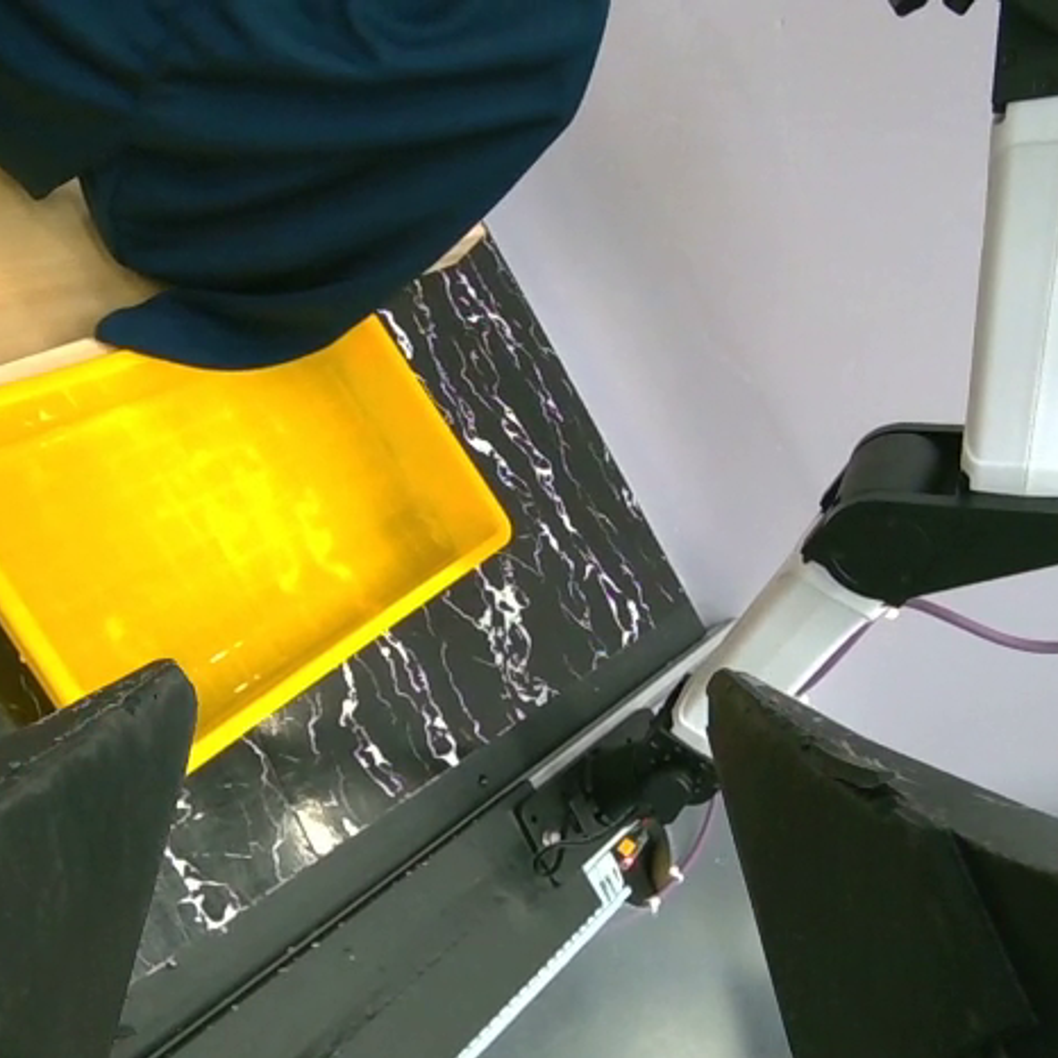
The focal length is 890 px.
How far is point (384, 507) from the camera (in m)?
0.73
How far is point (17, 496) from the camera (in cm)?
55.2
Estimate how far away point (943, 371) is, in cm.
76.9
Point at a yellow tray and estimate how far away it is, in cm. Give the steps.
Location: (139, 509)
Opposite edges: (109, 354), (325, 671)
Size in the image = √((325 - 109)² + (671 - 354)²) = 384 px
True size ≈ 24.5 cm
Depth = focal length · true size / size in the image = 890 · 24.5 / 384 = 56.8 cm
